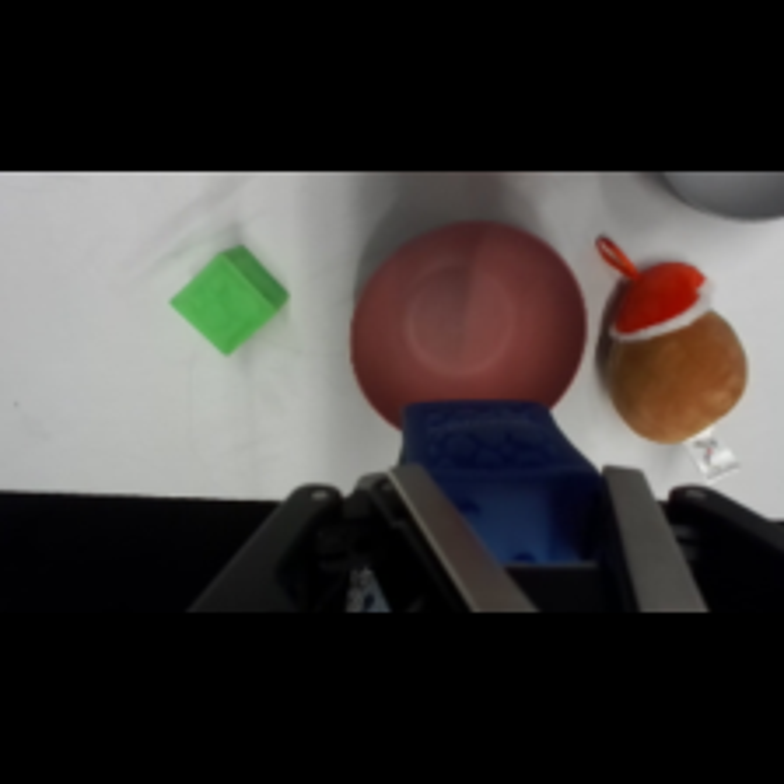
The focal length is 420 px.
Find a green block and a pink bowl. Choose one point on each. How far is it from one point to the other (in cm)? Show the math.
Green block: at (232, 299), depth: about 31.2 cm
Pink bowl: at (467, 313), depth: about 36.1 cm
Difference across the image: about 18.1 cm
Depth difference = 36.1 - 31.2 = 4.9 cm
Distance = sqrt(difference across the image^2 + depth difference^2) = sqrt(18.1^2 + 4.9^2) = 18.8 cm
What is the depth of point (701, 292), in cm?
32.4
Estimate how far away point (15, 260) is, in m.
0.34
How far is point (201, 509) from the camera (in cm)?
44.7
